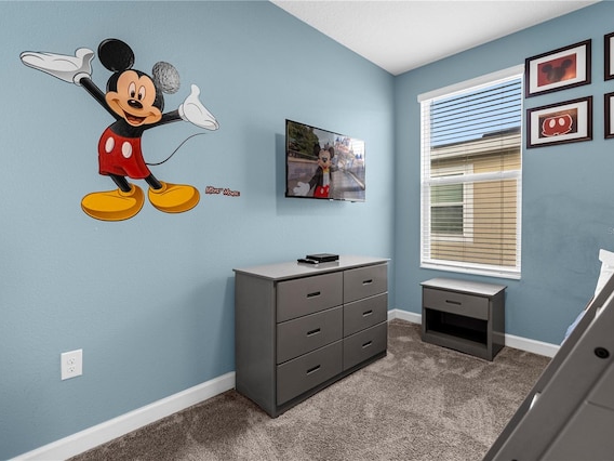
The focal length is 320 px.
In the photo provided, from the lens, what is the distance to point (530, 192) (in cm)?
266

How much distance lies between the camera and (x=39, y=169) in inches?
54.9

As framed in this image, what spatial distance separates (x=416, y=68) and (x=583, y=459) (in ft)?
11.6

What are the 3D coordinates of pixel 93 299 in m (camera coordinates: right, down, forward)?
(-1.06, 0.34, 1.54)

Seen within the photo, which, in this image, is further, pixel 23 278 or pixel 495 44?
pixel 495 44

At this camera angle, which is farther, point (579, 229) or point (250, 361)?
point (579, 229)

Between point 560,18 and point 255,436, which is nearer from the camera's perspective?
point 255,436

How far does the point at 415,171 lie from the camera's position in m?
3.36

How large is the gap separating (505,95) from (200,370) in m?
3.26

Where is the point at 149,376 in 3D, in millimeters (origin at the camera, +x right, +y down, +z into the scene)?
(-868, 802, 1727)

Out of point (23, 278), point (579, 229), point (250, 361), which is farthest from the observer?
point (579, 229)

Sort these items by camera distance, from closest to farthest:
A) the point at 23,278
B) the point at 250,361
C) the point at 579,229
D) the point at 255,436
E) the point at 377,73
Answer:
the point at 23,278, the point at 255,436, the point at 250,361, the point at 579,229, the point at 377,73

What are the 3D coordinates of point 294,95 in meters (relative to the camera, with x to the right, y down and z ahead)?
(-0.10, -1.04, 2.44)

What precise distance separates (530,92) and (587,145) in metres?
0.61

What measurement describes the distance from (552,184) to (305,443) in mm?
2601

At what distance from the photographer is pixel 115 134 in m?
1.60

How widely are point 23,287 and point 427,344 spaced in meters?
2.79

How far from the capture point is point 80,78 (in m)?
1.49

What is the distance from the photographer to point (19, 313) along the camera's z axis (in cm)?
135

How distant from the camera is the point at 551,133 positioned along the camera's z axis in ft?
8.30

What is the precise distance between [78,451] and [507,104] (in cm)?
379

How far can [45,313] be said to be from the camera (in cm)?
142

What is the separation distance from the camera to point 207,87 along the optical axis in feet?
6.35
